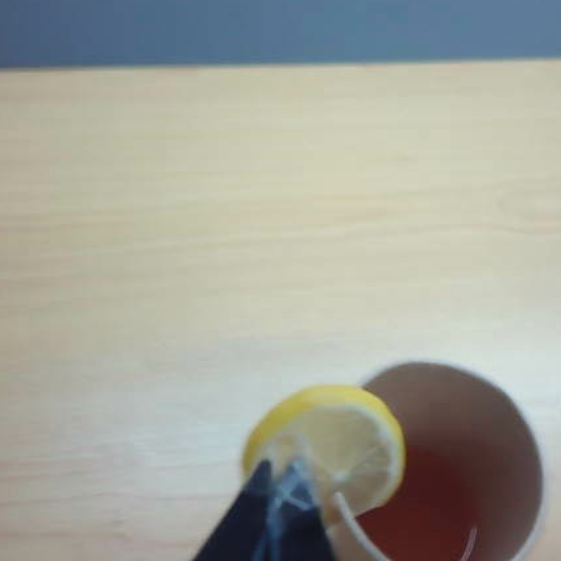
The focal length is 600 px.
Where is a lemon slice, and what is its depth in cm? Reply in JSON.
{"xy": [337, 428], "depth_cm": 18.6}
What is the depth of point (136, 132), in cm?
44.6
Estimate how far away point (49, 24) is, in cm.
47.2
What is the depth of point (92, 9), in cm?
46.8
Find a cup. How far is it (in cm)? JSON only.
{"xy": [469, 501], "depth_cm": 24.3}
